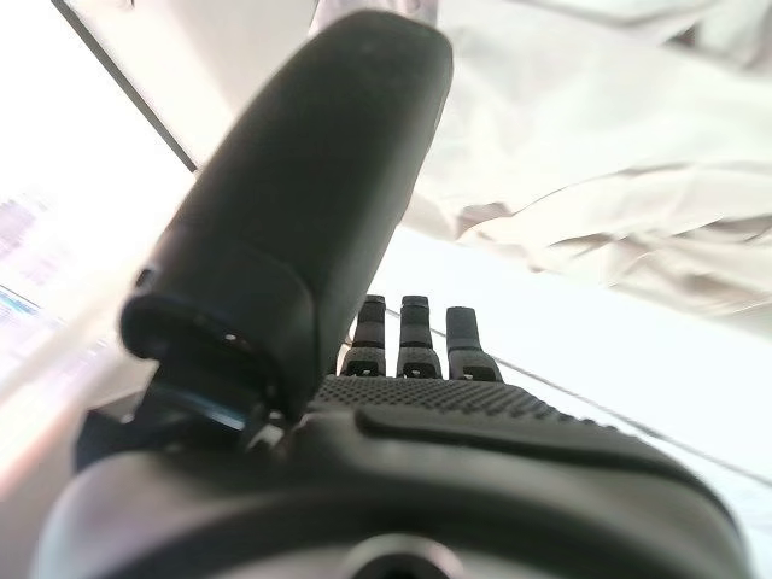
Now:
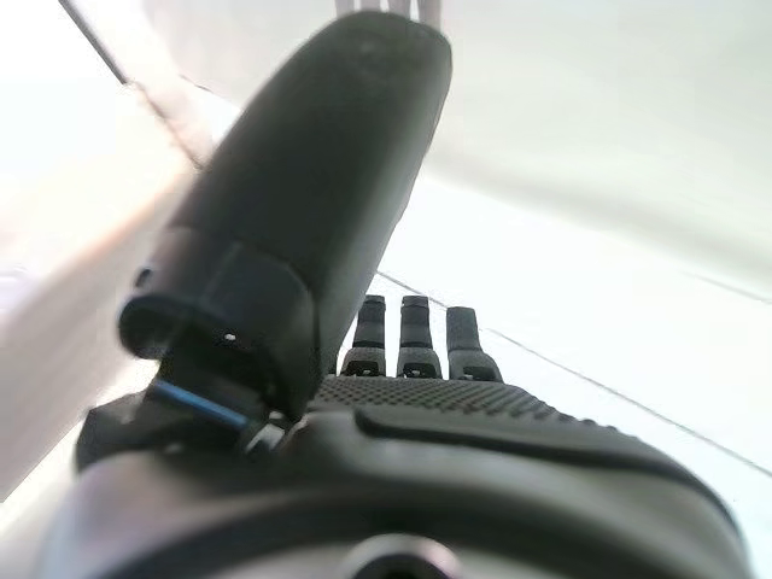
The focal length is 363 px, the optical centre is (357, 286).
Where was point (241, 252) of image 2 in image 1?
on the gripper
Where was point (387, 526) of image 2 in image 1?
on the gripper
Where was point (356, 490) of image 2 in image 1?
on the gripper
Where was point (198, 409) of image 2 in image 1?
on the gripper
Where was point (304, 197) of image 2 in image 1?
on the gripper
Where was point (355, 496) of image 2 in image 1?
on the gripper
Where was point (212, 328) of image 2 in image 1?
on the gripper
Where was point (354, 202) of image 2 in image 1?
on the gripper
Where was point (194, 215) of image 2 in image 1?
on the gripper
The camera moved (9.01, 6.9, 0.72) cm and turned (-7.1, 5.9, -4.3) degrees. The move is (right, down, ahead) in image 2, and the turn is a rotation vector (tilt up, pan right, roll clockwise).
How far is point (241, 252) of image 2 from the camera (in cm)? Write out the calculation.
In image 1: it moves with the camera, so can't triangulate
Estimated depth ≈ 5.0 cm
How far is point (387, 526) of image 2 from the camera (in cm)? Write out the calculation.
In image 1: it moves with the camera, so can't triangulate
Estimated depth ≈ 4.6 cm
